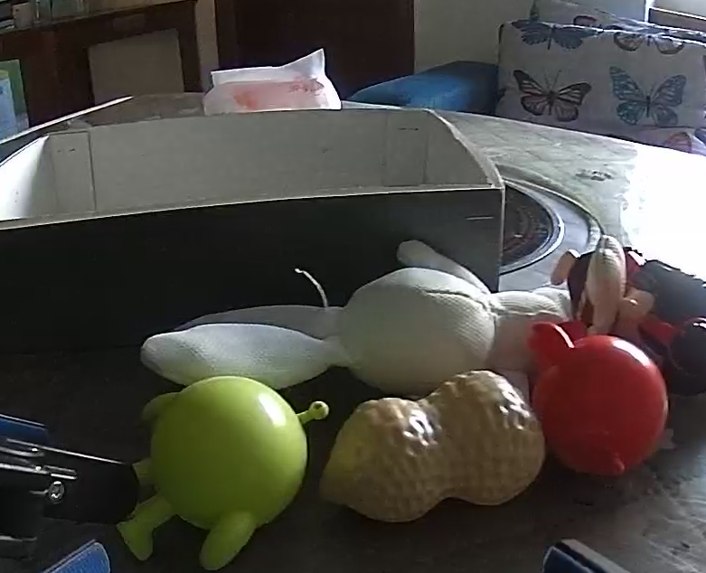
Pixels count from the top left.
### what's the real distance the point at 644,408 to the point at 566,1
2.037 m

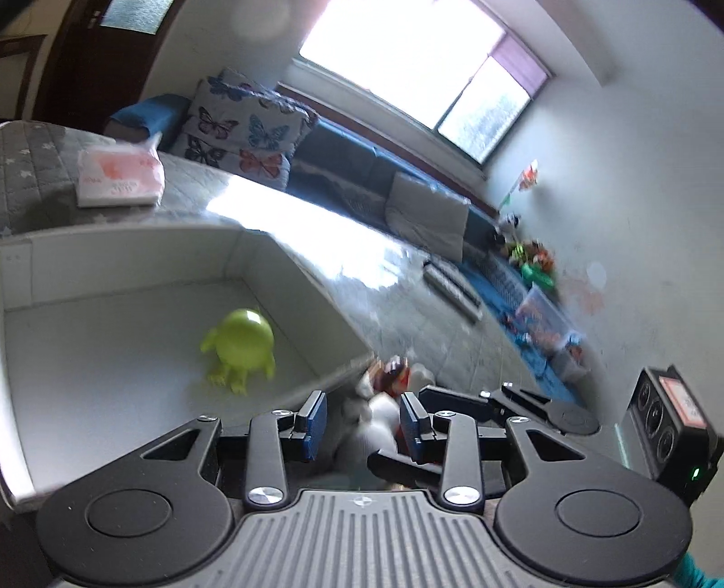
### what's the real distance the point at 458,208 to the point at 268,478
2.234 m

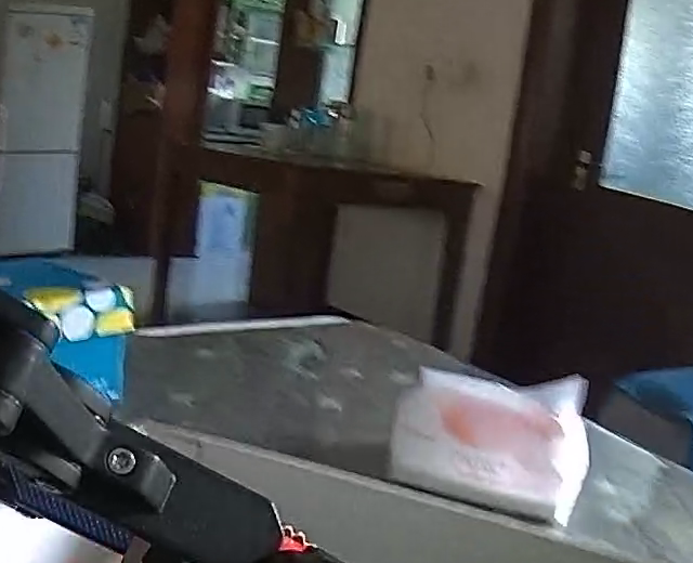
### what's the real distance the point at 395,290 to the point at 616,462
2.350 m

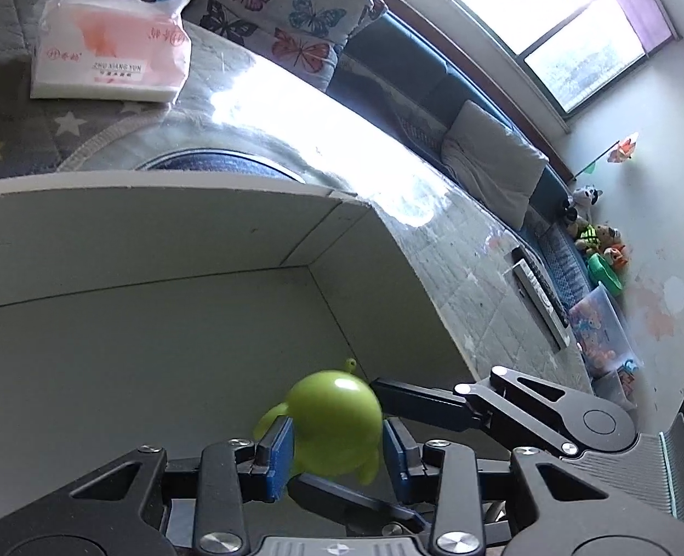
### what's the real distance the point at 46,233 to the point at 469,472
0.162 m

